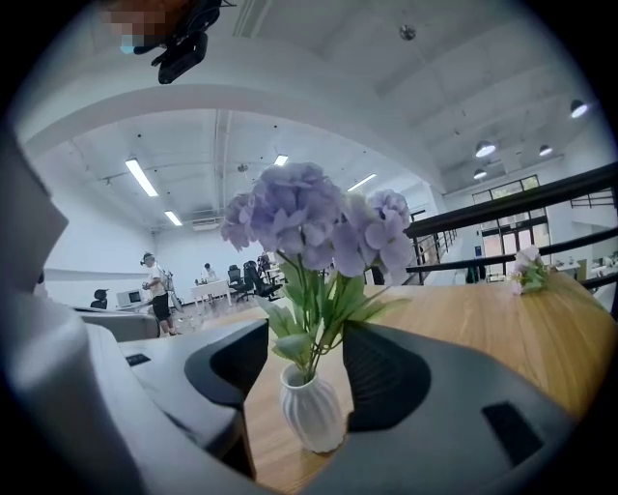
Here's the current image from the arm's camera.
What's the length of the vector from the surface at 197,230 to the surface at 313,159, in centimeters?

Best guess: 441.6 cm.

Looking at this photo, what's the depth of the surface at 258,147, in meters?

I'd estimate 2.613 m.

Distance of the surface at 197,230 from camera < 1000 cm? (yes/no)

yes

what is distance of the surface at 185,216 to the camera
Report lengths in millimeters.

About 4044 mm.

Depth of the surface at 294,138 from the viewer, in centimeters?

I'd estimate 263.7 cm.

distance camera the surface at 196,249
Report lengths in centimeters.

About 432.1 cm.

